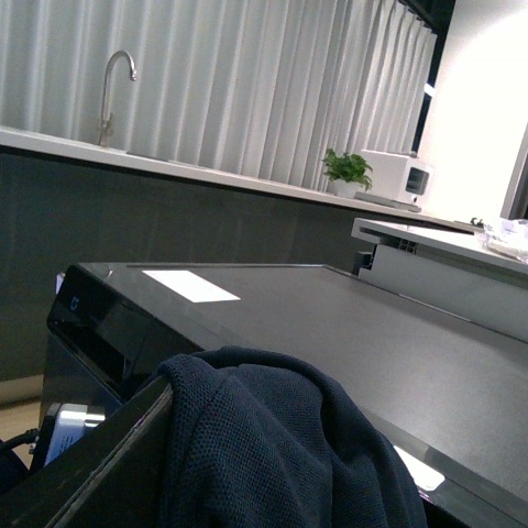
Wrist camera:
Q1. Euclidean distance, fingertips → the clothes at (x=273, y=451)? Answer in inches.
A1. About 1.0 in.

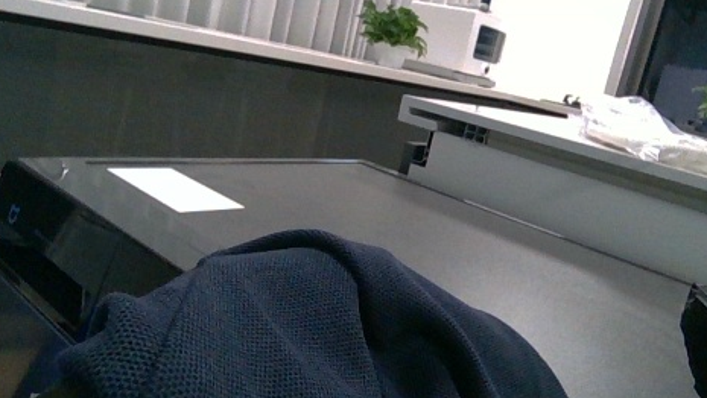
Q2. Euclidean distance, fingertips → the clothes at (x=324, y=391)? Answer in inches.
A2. About 0.8 in.

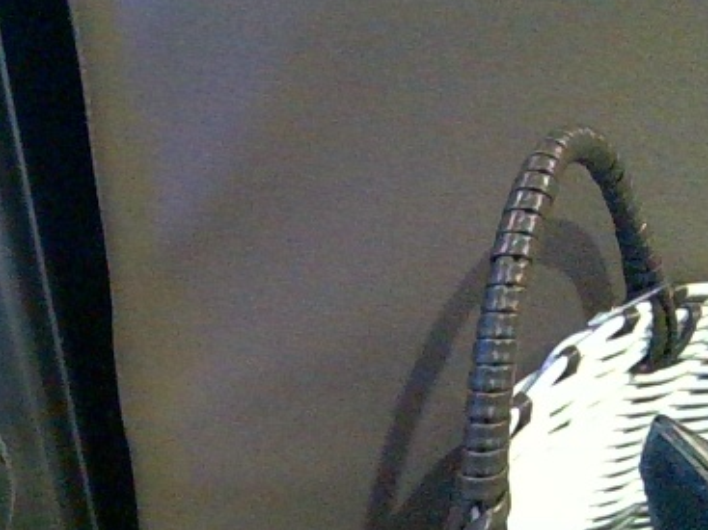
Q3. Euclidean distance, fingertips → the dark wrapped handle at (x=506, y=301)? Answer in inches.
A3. About 4.5 in.

